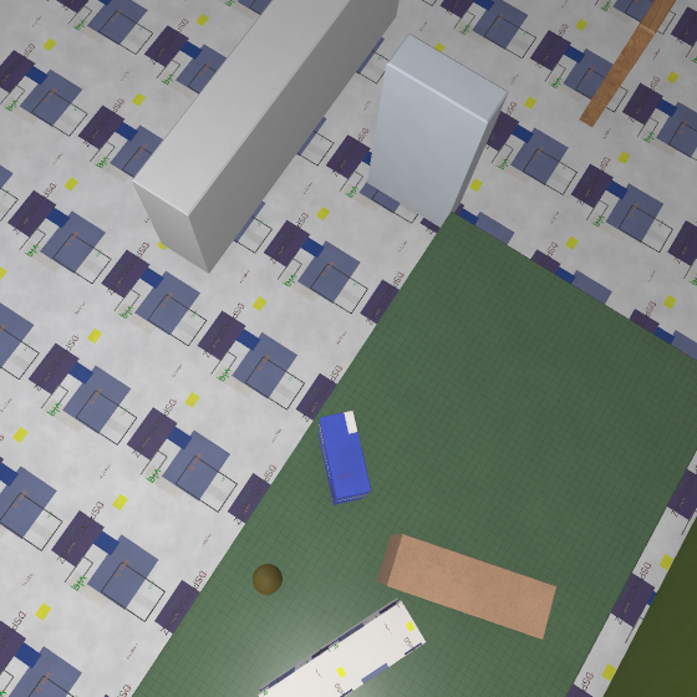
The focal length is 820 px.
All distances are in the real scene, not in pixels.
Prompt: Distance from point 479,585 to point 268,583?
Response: Approximately 300 mm

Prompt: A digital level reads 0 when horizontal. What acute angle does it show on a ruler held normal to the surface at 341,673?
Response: Approximately 90 deg

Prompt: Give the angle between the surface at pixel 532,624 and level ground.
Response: Approximately 0 deg

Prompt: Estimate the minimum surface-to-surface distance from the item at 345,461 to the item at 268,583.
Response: Approximately 119 mm

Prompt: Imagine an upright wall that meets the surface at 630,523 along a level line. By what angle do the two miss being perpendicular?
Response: Approximately 0 deg

